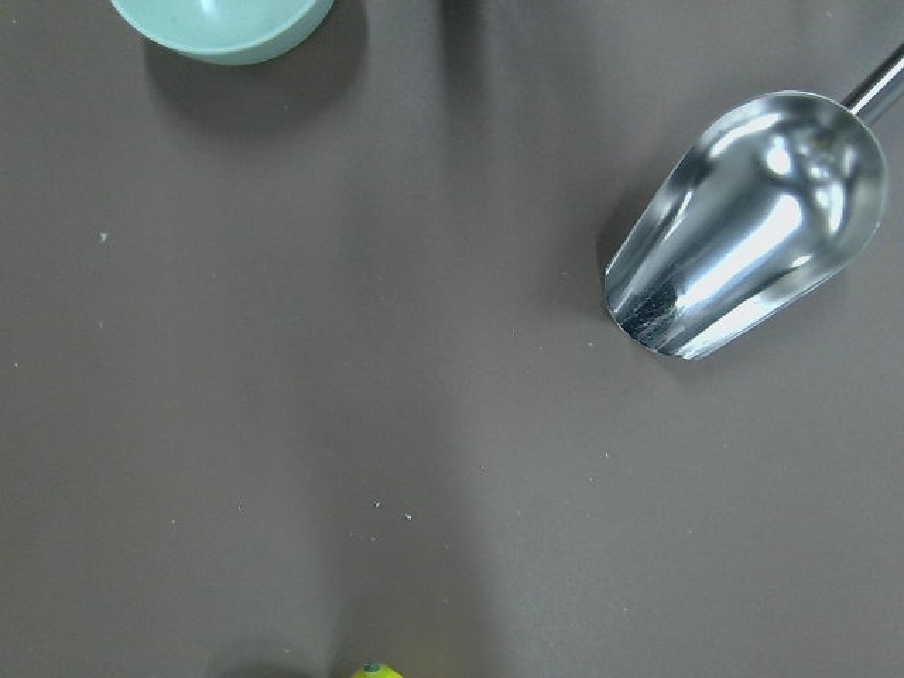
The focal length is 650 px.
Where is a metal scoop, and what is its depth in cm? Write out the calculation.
Location: (773, 201)
Endpoints: (719, 120), (821, 282)
Size in the image = sqrt((821 - 719)^2 + (282 - 120)^2) = 191 px
True size: about 10.0 cm
Depth = focal length * true size / size in the image = 650 * 10.0 / 191 = 34.0 cm
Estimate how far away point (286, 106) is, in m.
0.39
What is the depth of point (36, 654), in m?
0.40
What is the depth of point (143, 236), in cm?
39.5
